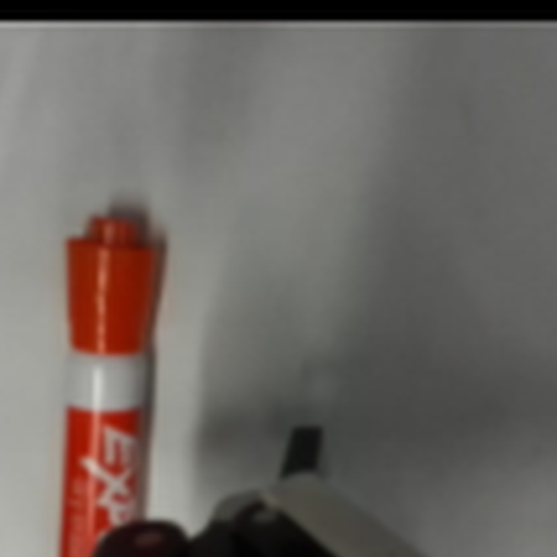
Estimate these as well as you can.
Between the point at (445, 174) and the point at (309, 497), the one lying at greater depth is the point at (445, 174).
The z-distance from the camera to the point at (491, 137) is 14 centimeters.
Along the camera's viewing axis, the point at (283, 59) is 14 centimeters out.
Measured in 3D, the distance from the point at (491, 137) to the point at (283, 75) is 5 centimeters.
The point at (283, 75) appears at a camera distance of 14 centimeters.
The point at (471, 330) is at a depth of 15 centimeters.
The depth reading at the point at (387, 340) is 15 centimeters.
